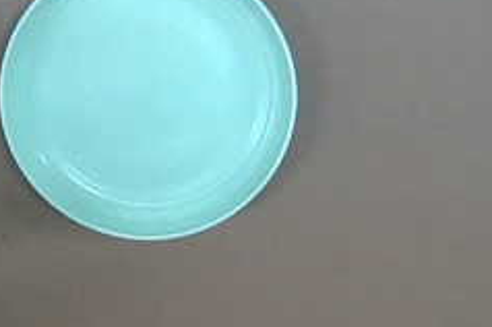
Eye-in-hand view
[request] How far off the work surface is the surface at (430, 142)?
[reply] 0.0 cm
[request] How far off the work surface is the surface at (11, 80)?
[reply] 1.8 cm
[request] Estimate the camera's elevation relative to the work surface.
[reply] 54.1 cm
